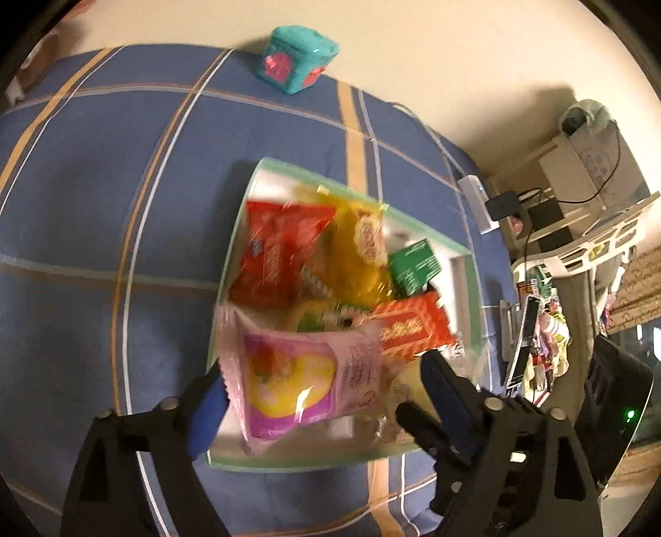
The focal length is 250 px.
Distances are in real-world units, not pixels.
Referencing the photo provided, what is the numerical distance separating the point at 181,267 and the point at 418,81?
1.622 ft

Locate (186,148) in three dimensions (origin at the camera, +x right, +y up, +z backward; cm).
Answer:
(-13.4, 12.7, -18.7)

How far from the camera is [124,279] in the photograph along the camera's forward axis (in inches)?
5.61

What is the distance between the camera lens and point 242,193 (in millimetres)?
206

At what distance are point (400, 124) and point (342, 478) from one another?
1.709ft

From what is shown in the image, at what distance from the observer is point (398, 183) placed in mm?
315

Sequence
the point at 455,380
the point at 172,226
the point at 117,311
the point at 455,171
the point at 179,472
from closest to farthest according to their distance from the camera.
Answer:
the point at 179,472 < the point at 455,380 < the point at 117,311 < the point at 172,226 < the point at 455,171

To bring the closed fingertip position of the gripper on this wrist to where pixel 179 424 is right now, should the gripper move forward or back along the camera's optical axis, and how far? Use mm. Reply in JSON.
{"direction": "back", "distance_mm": 68}

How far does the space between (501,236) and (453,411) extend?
561 mm

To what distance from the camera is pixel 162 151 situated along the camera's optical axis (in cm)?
17.5

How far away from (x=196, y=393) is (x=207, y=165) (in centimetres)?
19.9

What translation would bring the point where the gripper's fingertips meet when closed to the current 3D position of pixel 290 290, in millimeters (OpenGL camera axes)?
(-25, 30, -32)

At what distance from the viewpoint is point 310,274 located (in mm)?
163

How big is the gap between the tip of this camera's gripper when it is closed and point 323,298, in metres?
0.042

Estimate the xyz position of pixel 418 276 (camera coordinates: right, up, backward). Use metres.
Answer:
(0.089, 0.006, -0.243)

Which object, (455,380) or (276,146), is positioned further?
(276,146)

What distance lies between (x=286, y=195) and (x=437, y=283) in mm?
208

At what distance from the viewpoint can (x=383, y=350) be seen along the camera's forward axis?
0.604 ft

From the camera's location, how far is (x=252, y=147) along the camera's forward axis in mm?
221

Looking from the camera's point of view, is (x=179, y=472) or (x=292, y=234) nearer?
(x=179, y=472)

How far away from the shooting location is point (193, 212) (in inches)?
7.12

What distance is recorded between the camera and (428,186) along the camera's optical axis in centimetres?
35.6

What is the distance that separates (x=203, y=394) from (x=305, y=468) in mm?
113

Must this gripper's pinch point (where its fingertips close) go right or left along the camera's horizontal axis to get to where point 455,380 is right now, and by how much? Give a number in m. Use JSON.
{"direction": "right", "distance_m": 0.048}

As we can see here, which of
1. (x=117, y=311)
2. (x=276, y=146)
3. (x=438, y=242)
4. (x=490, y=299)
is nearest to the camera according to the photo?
(x=117, y=311)

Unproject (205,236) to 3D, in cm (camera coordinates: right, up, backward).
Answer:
(-9.8, 3.7, -18.2)

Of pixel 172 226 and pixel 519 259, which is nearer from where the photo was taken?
pixel 172 226
